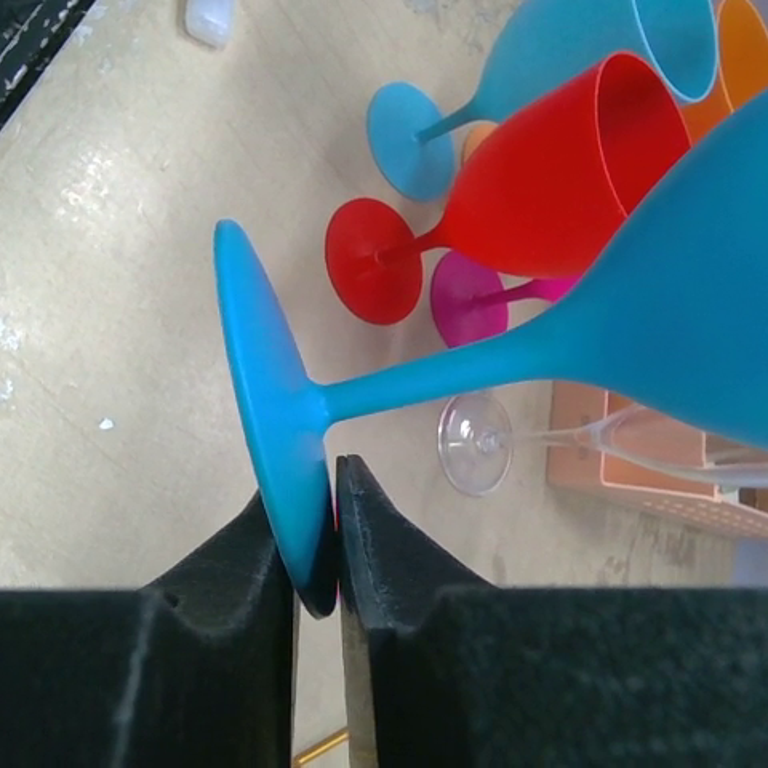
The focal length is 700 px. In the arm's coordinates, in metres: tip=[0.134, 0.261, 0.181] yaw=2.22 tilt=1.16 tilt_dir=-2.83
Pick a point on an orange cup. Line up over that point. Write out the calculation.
Orange cup: at (749, 64)
Where the gripper would land: (64, 482)
Gap right in the image ≈ 0.310 m
Gap up in the image ≈ 0.233 m
Image right, in the arm's axes = (cos(yaw), sin(yaw)) = (cos(2.22), sin(2.22)) = (-0.605, 0.797)
Image up, in the arm's axes = (-sin(yaw), cos(yaw)) = (-0.797, -0.605)
Move = gap right · image right + gap up · image up = 0.310 · (-0.605, 0.797) + 0.233 · (-0.797, -0.605) = (-0.373, 0.106) m
Goal = tip + move = (0.134, 0.261) + (-0.373, 0.106) = (-0.239, 0.367) m
Distance to move = √((-0.373)² + 0.106²) = 0.388 m
Lined up to begin with (within 0.02 m)? 0.388 ≥ 0.02, so no
